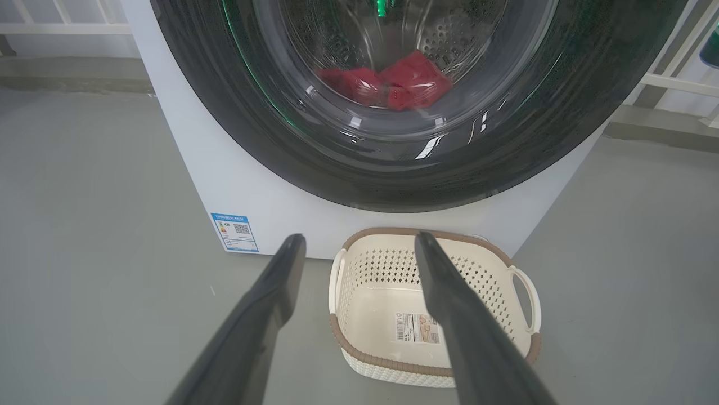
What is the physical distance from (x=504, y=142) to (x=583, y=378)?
0.448m

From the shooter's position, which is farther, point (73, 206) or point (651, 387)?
point (73, 206)

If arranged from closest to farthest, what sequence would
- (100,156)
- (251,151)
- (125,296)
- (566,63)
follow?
1. (566,63)
2. (251,151)
3. (125,296)
4. (100,156)

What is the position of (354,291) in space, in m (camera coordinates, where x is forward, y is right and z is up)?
(0.548, -0.011, -0.176)

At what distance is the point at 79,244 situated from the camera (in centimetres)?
59.7

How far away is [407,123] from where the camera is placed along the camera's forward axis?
15.62 inches

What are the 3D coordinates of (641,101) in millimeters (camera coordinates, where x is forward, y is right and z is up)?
(1180, 1274, 455)

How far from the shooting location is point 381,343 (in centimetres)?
48.5

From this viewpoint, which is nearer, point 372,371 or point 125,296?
point 372,371

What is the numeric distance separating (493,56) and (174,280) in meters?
0.680

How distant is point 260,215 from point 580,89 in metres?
0.502

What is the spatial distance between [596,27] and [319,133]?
31.0 cm

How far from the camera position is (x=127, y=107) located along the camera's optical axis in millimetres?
955

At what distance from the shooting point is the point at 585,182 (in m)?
0.875

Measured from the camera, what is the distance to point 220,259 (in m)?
0.597

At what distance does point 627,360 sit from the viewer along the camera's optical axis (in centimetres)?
48.5

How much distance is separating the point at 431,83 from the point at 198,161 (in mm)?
390

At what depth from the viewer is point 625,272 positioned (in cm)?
63.2

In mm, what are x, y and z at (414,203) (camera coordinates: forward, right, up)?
(402, 79, -1)

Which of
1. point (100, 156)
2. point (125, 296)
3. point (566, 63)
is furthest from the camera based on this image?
point (100, 156)

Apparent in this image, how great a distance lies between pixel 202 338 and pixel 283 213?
258 millimetres

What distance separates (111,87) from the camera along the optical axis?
3.294ft

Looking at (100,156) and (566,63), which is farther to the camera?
(100,156)
